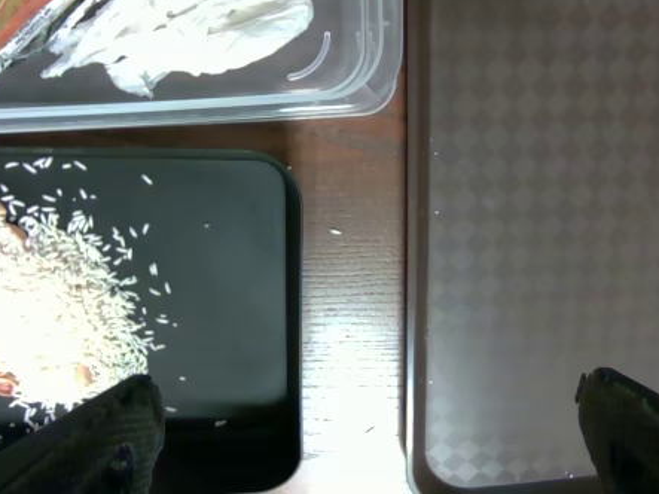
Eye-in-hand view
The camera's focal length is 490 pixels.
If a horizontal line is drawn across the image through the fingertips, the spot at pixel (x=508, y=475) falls below it.
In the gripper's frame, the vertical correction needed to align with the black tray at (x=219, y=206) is 0.032 metres down.
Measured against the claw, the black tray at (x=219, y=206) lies left.
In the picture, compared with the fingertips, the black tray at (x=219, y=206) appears higher.
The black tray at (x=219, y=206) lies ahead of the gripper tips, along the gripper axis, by 0.168 metres.
